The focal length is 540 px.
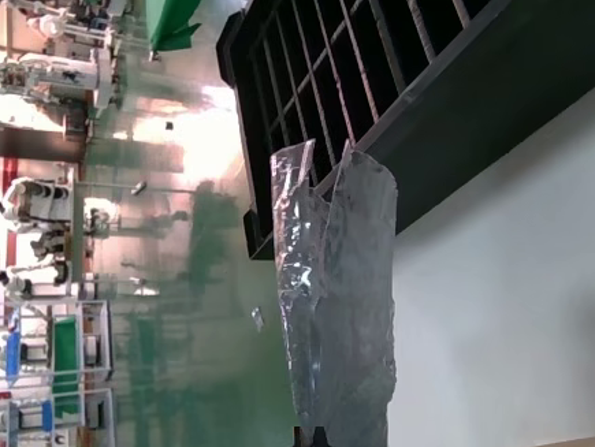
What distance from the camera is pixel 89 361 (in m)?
5.90

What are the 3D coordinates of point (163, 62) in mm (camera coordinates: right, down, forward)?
(-1139, -1366, 4597)

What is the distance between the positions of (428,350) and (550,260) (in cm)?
17.7

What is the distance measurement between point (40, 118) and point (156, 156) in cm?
265.9

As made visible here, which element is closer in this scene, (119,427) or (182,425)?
(182,425)

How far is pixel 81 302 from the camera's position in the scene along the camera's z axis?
6.04 metres

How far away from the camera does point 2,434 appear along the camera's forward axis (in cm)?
557.0

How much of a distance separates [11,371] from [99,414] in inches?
40.58

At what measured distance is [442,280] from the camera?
570mm

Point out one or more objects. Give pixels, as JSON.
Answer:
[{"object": "bag", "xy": [339, 294]}]

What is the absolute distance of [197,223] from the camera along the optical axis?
3.91 metres

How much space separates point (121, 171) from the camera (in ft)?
19.34

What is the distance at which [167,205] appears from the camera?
14.734ft

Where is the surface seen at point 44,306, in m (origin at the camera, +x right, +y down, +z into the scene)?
(-2.902, 0.957, 6.045)

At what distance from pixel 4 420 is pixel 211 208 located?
12.832 feet

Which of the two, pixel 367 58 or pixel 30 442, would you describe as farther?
pixel 30 442

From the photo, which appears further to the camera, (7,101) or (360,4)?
(7,101)

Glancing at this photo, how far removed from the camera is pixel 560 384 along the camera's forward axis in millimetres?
442
